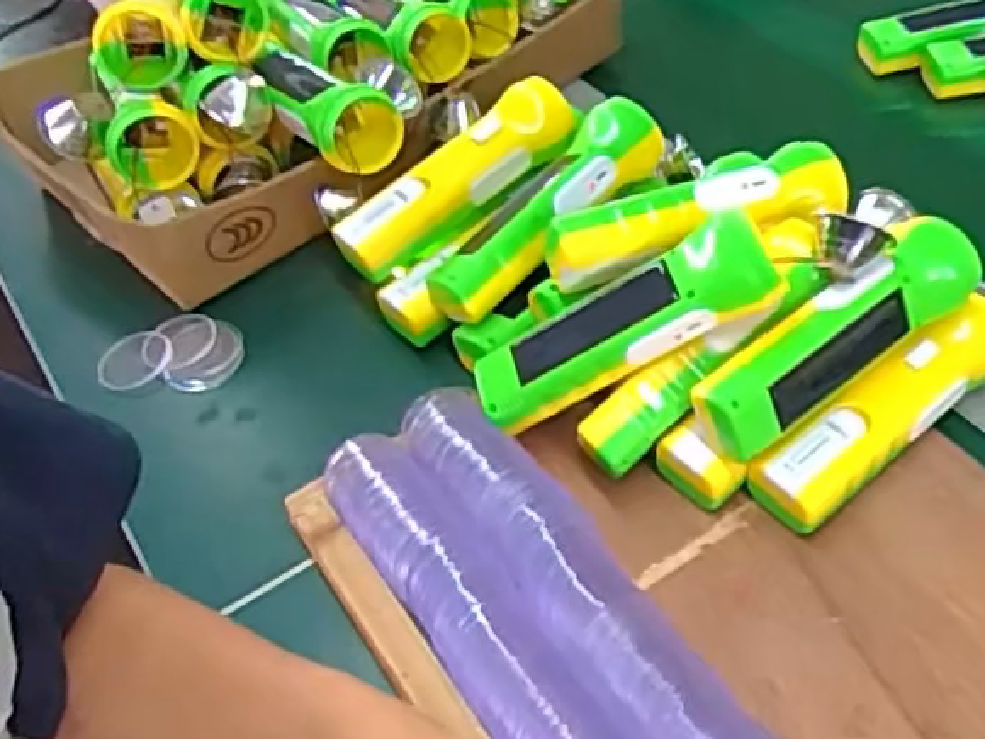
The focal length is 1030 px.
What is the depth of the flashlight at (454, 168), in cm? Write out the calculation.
Edges: (350, 264), (563, 96)
True size ≈ 16.5 cm
Size in pixels = √((563 - 350)² + (264 - 96)²) = 271 px
Distance from the camera = focal length × true size / size in pixels = 1030 × 16.5 / 271 = 62.7 cm
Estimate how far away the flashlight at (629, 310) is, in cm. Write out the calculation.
Edges: (477, 395), (771, 251)
True size ≈ 16.6 cm
Size in pixels = √((771 - 477)² + (395 - 251)²) = 327 px
Distance from the camera = focal length × true size / size in pixels = 1030 × 16.6 / 327 = 52.3 cm
